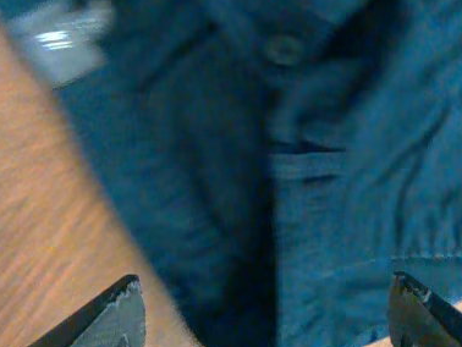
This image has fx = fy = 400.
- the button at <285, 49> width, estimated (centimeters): 2
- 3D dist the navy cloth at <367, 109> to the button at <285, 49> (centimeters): 6
